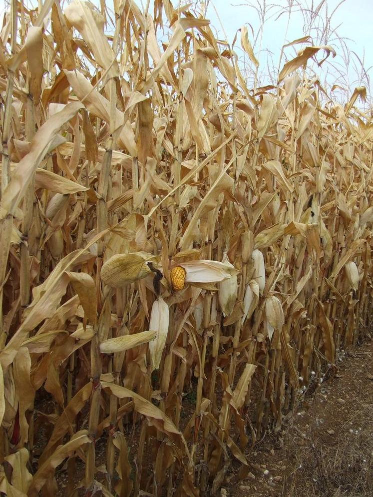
(1) I need the length of the curled dry leaf at <127, 341>. A rough figure will do.
Solution: About 0.2 metres.
(2) 0.062 metres: is the curled dry leaf at <127, 341> wider than that?
Solution: no
(3) Is the breadth of the corn husk at <160, 331> smaller than 0.025 metres?
Solution: no
(4) Distance of the curled dry leaf at <127, 341> from the lens? A rough figure will do.
Solution: Roughly 1.9 metres.
